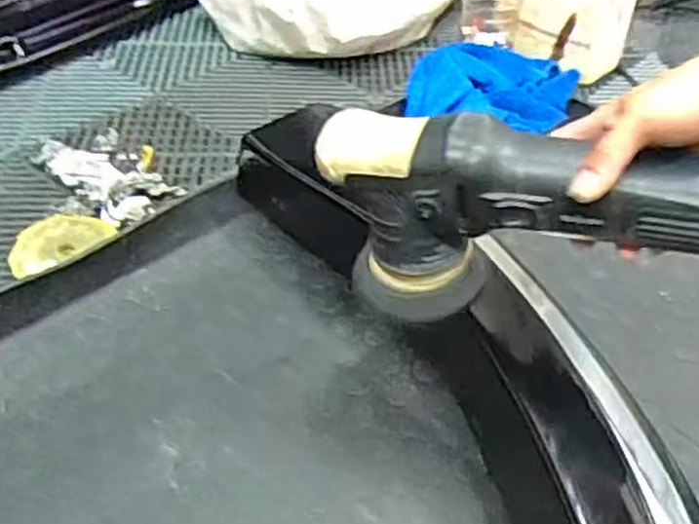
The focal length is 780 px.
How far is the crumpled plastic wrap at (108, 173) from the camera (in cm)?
84.4
